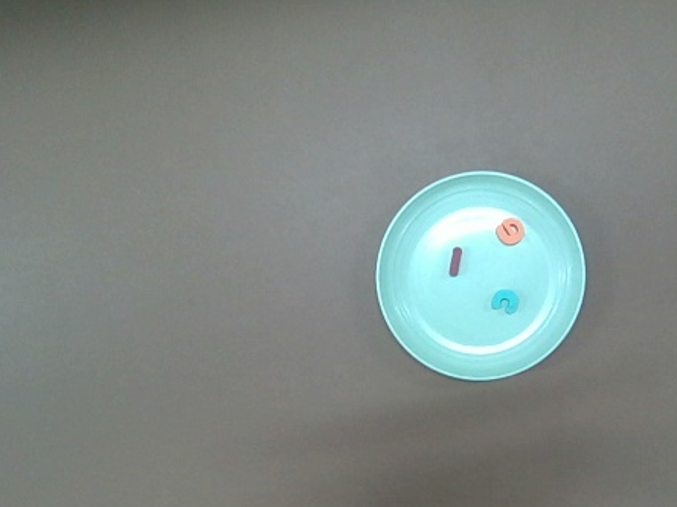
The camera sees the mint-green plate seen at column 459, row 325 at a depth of 58.2 cm.
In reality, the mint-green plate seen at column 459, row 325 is 19.5 cm wide.
